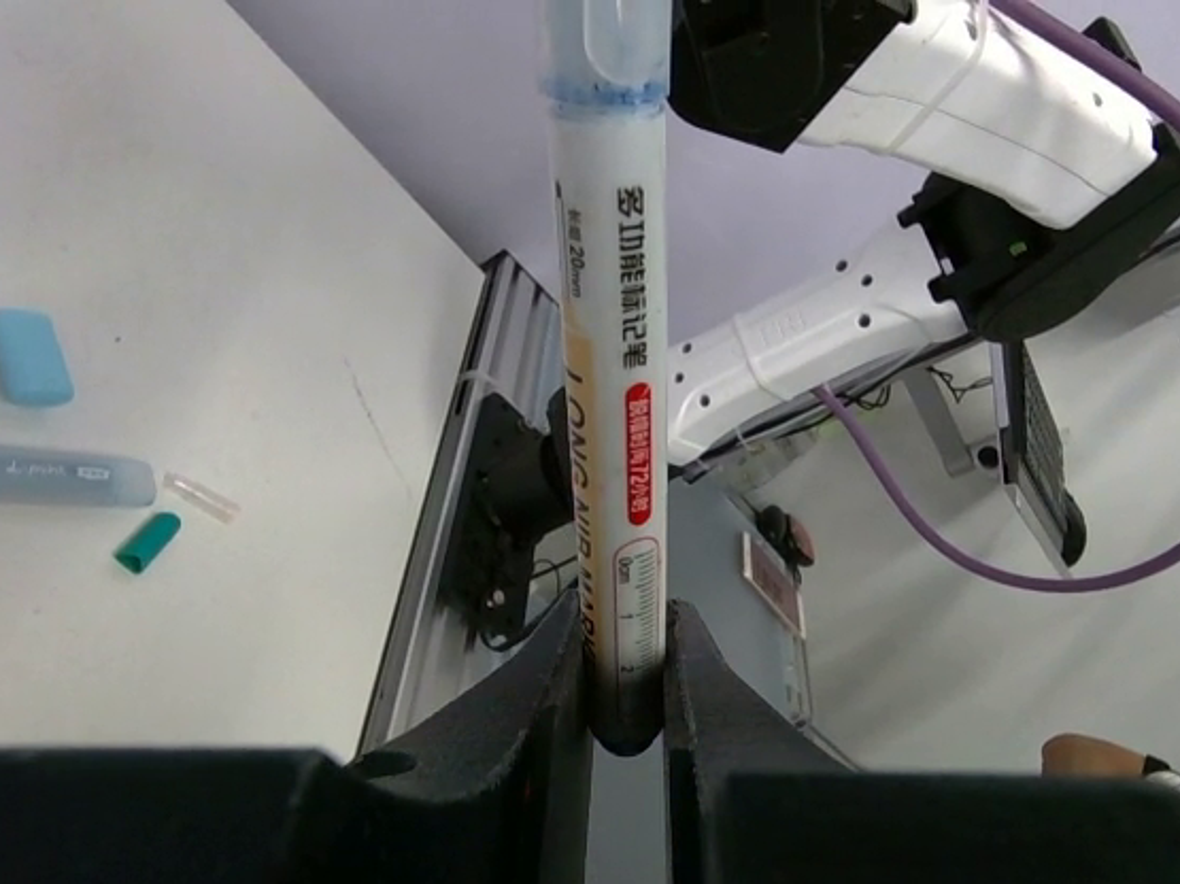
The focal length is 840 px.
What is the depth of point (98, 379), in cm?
38.5
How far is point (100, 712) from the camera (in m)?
0.331
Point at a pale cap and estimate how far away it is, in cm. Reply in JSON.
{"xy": [198, 498], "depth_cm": 40.6}
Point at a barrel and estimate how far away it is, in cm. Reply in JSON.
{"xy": [609, 383], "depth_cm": 9.2}
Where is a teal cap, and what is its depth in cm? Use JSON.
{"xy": [143, 545], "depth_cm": 36.6}
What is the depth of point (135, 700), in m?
0.345
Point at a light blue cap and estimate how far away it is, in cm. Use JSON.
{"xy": [28, 355], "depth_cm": 34.9}
